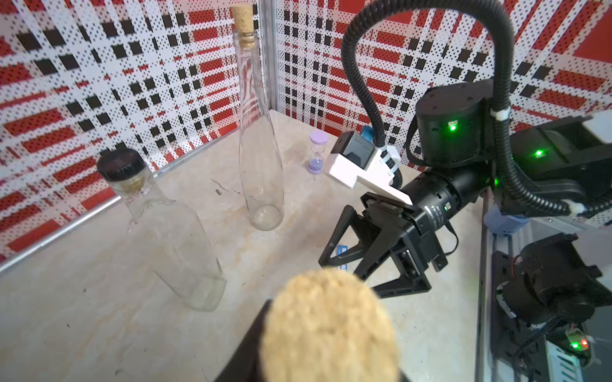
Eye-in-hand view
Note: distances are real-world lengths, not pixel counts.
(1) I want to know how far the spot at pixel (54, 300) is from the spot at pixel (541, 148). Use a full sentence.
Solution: A string stretched from the spot at pixel (54, 300) to the spot at pixel (541, 148) would measure 0.650 meters.
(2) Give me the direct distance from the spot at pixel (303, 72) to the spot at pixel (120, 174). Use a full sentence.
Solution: The straight-line distance between the spot at pixel (303, 72) and the spot at pixel (120, 174) is 0.642 meters.
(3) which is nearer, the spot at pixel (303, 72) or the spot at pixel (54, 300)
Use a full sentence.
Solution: Looking at the spot at pixel (303, 72) and the spot at pixel (54, 300), the camera sits closer to the spot at pixel (54, 300).
